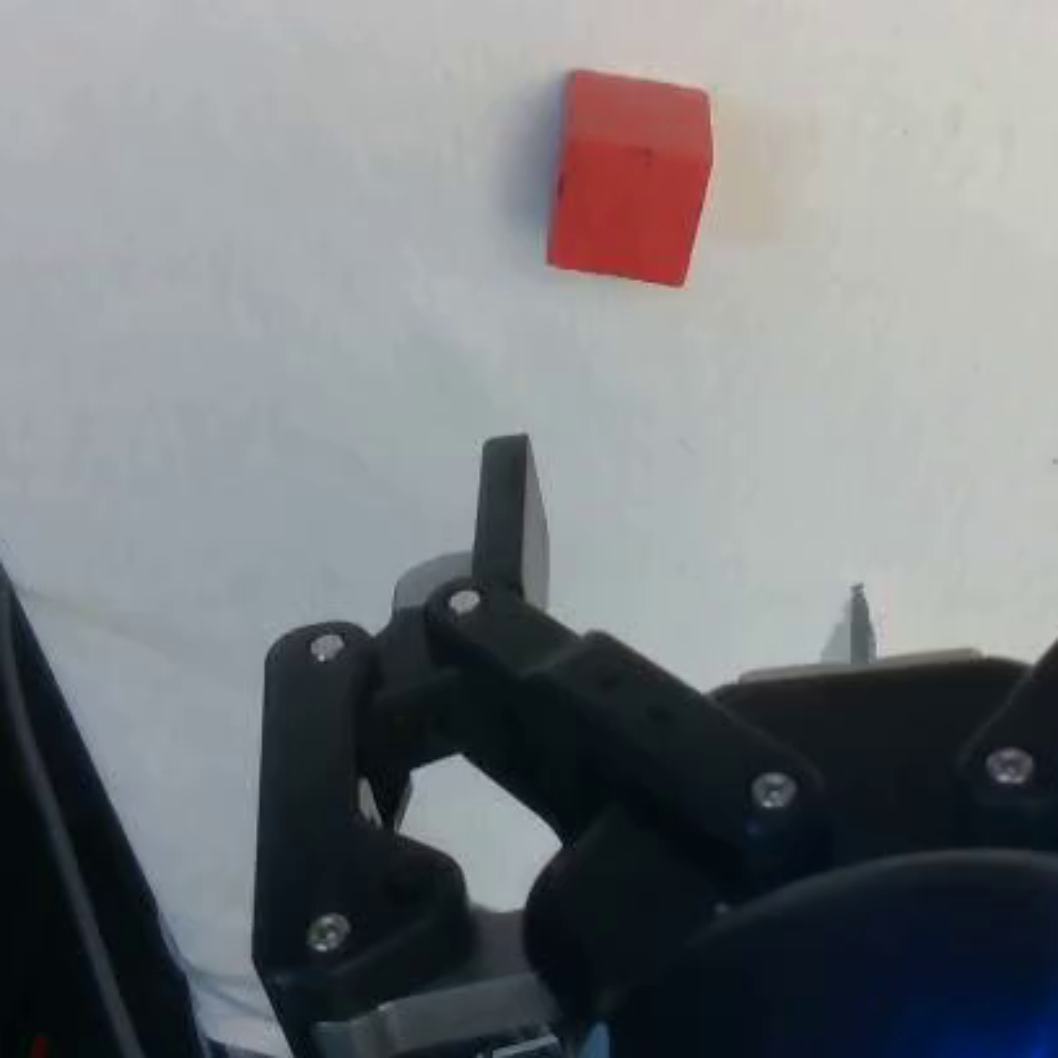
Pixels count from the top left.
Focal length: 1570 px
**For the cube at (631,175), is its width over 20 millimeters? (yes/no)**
yes

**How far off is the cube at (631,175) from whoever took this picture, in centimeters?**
51.8 centimeters

